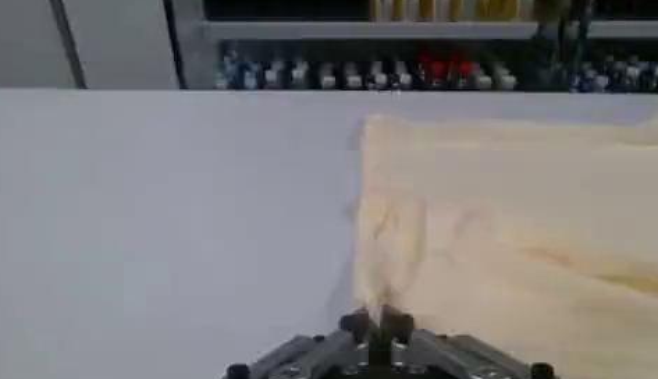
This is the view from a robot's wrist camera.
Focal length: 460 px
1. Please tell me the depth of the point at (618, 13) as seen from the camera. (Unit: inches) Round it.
About 46in.
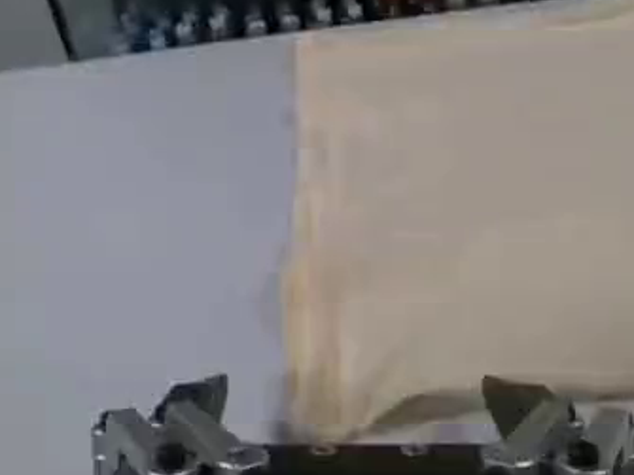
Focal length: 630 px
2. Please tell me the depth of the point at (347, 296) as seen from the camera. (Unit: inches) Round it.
About 12in.
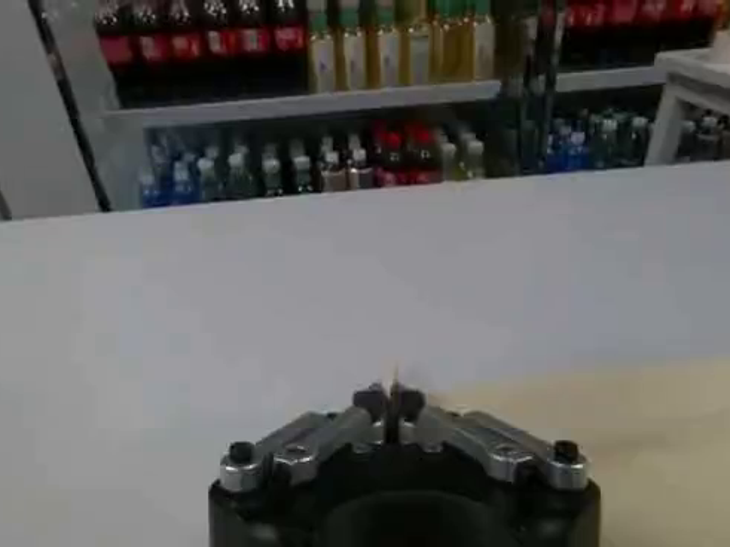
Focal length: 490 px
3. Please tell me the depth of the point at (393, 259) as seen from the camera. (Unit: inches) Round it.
About 14in.
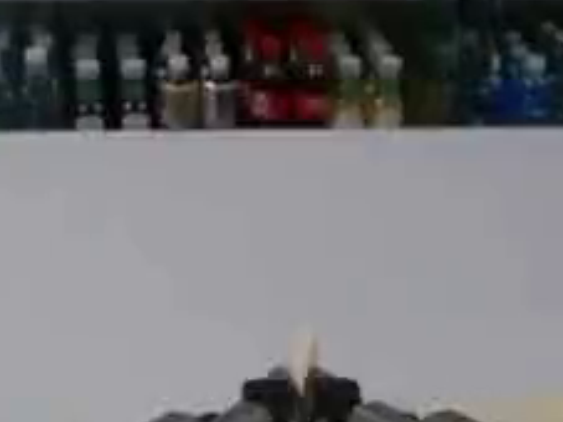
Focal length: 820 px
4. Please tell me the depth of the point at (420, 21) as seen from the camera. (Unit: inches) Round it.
About 54in.
